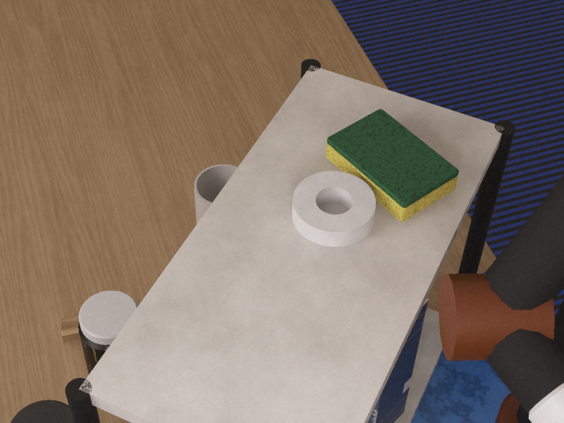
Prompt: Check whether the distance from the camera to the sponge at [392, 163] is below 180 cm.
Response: Yes

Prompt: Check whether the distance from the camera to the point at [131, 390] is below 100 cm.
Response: Yes

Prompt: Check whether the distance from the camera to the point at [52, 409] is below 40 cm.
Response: No

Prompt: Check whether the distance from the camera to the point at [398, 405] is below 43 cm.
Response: No

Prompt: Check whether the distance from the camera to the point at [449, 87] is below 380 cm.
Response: Yes

